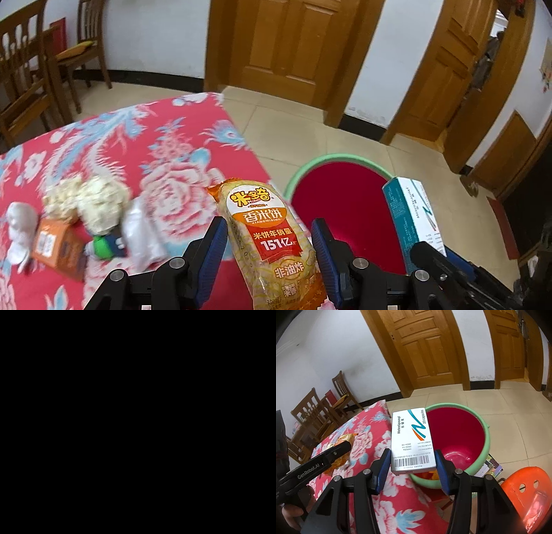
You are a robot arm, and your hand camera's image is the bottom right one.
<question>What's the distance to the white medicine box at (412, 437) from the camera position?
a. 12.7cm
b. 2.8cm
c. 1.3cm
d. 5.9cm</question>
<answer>a.</answer>
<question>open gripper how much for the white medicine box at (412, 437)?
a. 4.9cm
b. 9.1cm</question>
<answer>a.</answer>
